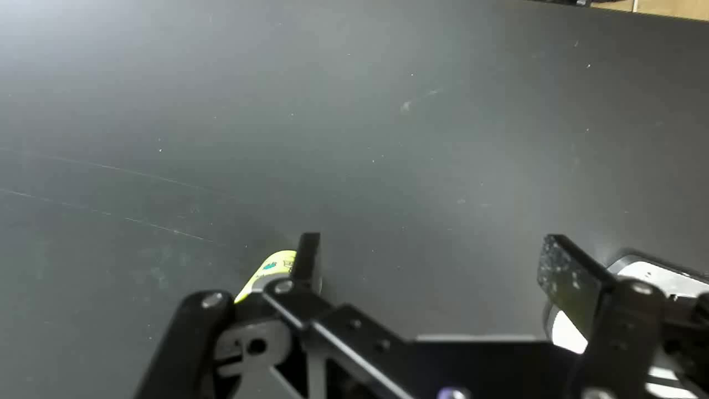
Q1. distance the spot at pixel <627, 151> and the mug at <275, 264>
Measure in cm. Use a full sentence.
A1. A straight line from the spot at pixel <627, 151> to the mug at <275, 264> would be 42.6 cm long.

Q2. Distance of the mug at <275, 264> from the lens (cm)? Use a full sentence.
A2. In camera coordinates, the mug at <275, 264> has a depth of 50.4 cm.

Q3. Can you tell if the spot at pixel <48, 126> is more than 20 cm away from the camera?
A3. Yes

